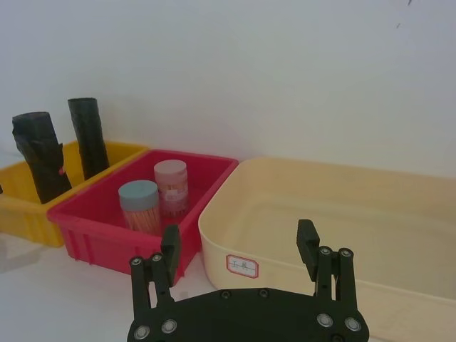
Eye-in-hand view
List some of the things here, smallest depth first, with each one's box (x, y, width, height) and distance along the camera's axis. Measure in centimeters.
- red plastic bin: [48, 150, 191, 131]; 31.9 cm
- toothpick container: [118, 180, 44, 56]; 34.4 cm
- yellow plastic bin: [0, 141, 148, 106]; 36.5 cm
- black cylinder: [12, 112, 59, 92]; 36.9 cm
- beige plastic bin: [200, 158, 256, 184]; 40.9 cm
- toothpick container: [154, 160, 34, 57]; 40.9 cm
- black cylinder: [68, 98, 41, 82]; 46.9 cm

